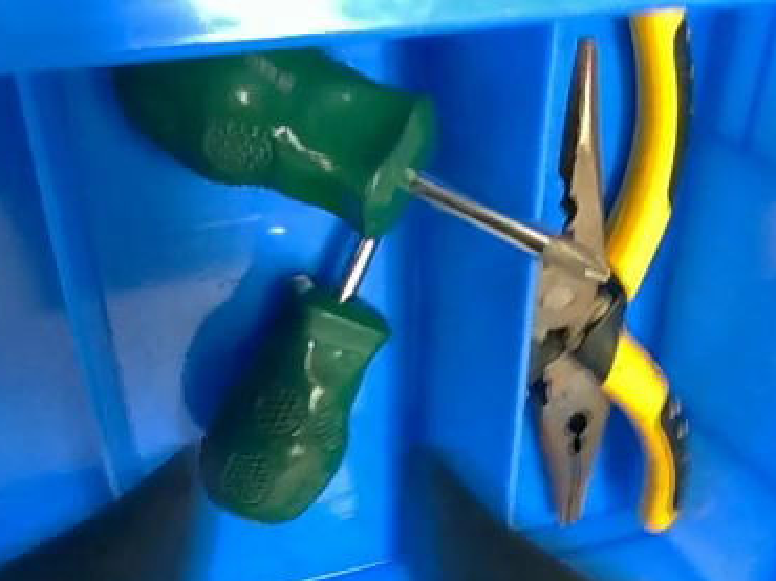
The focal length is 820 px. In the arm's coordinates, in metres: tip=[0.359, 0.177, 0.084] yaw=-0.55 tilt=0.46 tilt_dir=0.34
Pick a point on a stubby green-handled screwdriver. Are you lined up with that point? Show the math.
Stubby green-handled screwdriver: pixel (273, 445)
Spot straight below the gripper: (240, 302)
Error right in the picture ≈ 0.001 m
Error up in the picture ≈ -0.025 m
Picture right, in the arm's axes = (cos(yaw), sin(yaw)) = (cos(-0.55), sin(-0.55)) = (0.853, -0.523)
Picture up, in the arm's axes = (-sin(yaw), cos(yaw)) = (0.523, 0.853)
Move = error right × picture right + error up × picture up = 0.001 × (0.853, -0.523) + (-0.025) × (0.523, 0.853) = (-0.012, -0.022) m
Target = tip + move = (0.359, 0.177) + (-0.012, -0.022) = (0.347, 0.155) m
Distance to move = √((-0.012)² + (-0.022)²) = 0.025 m
Lined up (within 0.02 m)? 0.025 ≥ 0.02, so no
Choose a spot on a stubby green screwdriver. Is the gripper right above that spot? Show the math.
Stubby green screwdriver: pixel (292, 122)
Spot straight below the gripper: (240, 302)
Error right in the picture ≈ 0.006 m
Error up in the picture ≈ 0.051 m
Picture right, in the arm's axes = (cos(yaw), sin(yaw)) = (cos(-0.55), sin(-0.55)) = (0.853, -0.523)
Picture up, in the arm's axes = (-sin(yaw), cos(yaw)) = (0.523, 0.853)
Move = error right × picture right + error up × picture up = 0.006 × (0.853, -0.523) + 0.051 × (0.523, 0.853) = (0.032, 0.040) m
Target = tip + move = (0.359, 0.177) + (0.032, 0.040) = (0.391, 0.217) m
Distance to move = √(0.032² + 0.040²) = 0.051 m
Lined up (within 0.02 m)? 0.051 ≥ 0.02, so no
